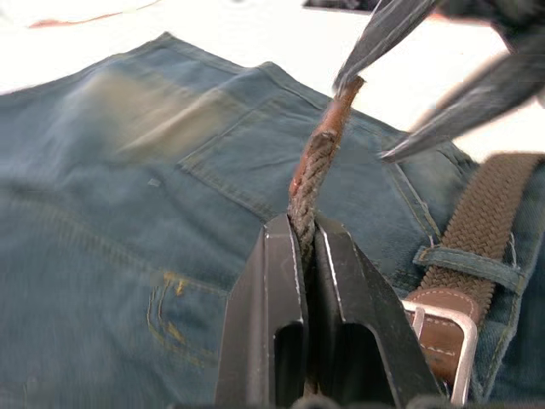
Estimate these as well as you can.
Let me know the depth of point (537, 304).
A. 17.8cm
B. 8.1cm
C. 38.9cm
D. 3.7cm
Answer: A. 17.8cm
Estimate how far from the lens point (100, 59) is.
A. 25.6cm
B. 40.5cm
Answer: B. 40.5cm
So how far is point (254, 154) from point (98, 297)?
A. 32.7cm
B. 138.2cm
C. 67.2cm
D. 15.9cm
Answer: D. 15.9cm
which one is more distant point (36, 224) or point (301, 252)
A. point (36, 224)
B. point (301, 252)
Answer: A. point (36, 224)
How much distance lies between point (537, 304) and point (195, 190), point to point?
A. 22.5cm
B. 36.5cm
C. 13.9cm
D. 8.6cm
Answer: A. 22.5cm
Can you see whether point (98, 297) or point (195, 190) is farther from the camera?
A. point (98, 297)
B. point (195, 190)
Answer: B. point (195, 190)
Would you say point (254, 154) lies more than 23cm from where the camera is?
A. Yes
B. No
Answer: A. Yes
